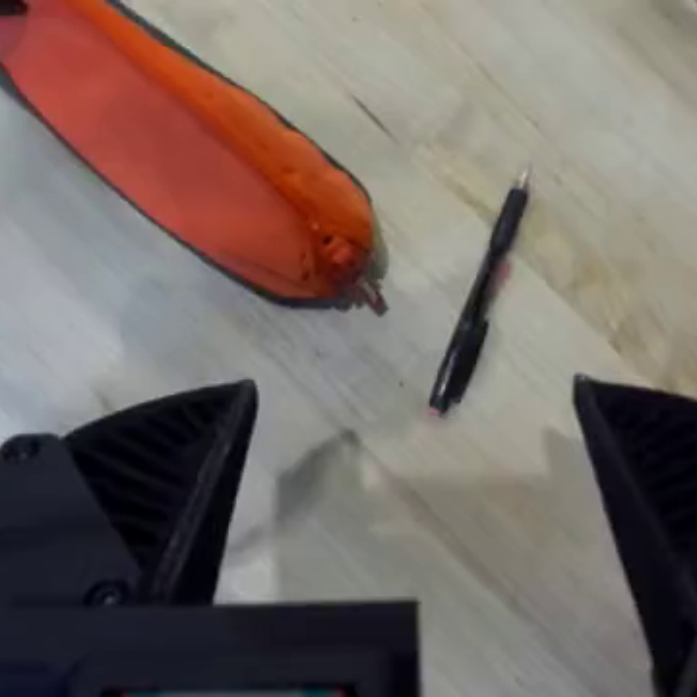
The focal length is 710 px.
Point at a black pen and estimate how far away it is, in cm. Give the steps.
Position in the image: (477, 297)
Endpoints: (439, 412), (528, 183)
Apparent size = √((528 − 439)² + (412 − 183)²) = 246 px
True size ≈ 13.4 cm
Distance = focal length × true size ÷ apparent size = 710 × 13.4 ÷ 246 = 38.7 cm
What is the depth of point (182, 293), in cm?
37.7
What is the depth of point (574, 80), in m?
0.403
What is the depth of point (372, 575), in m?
0.359
